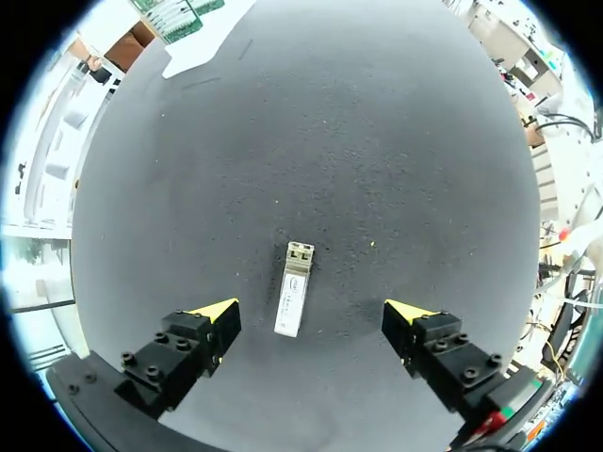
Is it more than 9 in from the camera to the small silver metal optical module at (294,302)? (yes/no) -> no
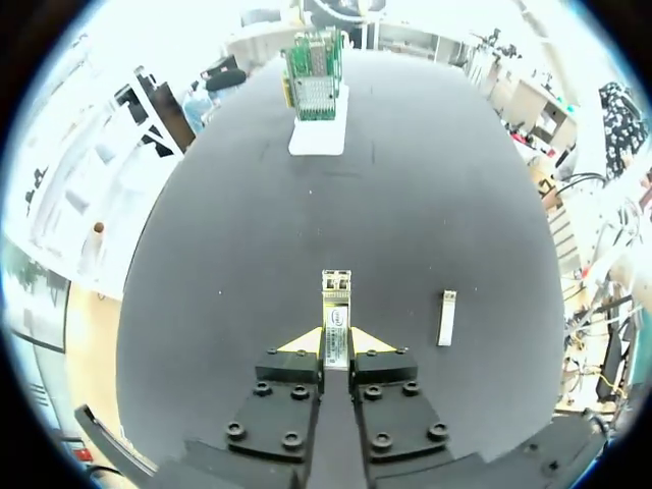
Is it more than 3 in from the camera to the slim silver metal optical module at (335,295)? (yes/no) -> yes
